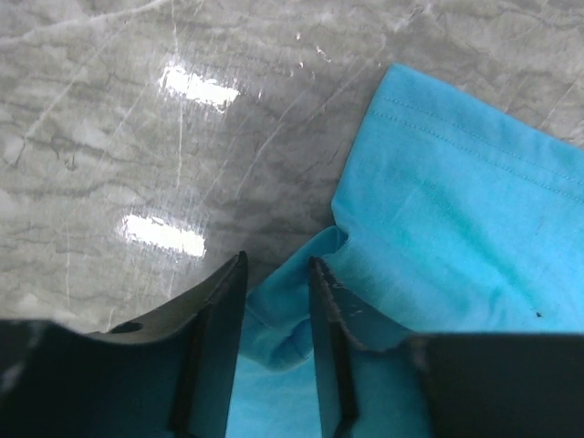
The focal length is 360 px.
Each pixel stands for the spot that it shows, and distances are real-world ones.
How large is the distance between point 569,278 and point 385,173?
103 millimetres

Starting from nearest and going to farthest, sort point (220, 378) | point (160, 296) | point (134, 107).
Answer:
point (220, 378) < point (134, 107) < point (160, 296)

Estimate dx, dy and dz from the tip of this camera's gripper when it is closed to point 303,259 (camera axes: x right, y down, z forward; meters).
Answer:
(0.011, -0.002, 0.000)

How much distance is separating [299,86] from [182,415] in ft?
0.37

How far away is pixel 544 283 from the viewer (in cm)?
16.2

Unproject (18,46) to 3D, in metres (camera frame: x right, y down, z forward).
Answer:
(-0.096, -0.062, 0.125)

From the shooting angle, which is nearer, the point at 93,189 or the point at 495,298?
the point at 93,189

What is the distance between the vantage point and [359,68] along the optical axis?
135mm

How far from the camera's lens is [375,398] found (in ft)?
0.17

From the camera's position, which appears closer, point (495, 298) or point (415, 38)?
point (415, 38)

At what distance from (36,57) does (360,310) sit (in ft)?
0.46

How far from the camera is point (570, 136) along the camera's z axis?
148 millimetres

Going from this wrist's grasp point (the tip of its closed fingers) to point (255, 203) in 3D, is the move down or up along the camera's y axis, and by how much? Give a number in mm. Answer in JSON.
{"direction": "up", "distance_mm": 25}

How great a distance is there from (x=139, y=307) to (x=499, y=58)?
0.18m

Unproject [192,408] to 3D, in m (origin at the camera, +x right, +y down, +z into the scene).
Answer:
(-0.021, 0.041, 0.078)

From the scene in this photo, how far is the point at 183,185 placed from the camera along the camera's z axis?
0.14 meters

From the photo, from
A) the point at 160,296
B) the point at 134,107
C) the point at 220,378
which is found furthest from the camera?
the point at 160,296

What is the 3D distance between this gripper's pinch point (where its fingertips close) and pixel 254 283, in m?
0.01

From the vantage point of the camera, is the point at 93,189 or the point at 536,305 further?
the point at 536,305

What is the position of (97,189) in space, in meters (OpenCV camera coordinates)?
(-0.077, -0.013, 0.140)

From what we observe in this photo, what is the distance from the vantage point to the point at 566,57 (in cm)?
13.9

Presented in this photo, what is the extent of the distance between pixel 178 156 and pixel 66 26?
0.06m

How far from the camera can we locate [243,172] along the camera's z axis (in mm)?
143

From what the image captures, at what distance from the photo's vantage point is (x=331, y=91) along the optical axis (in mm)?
137

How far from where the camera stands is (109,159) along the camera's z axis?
138mm

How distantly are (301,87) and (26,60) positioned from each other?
0.326ft

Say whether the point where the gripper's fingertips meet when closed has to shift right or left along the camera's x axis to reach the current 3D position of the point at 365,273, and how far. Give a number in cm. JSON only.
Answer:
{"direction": "right", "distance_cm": 3.7}
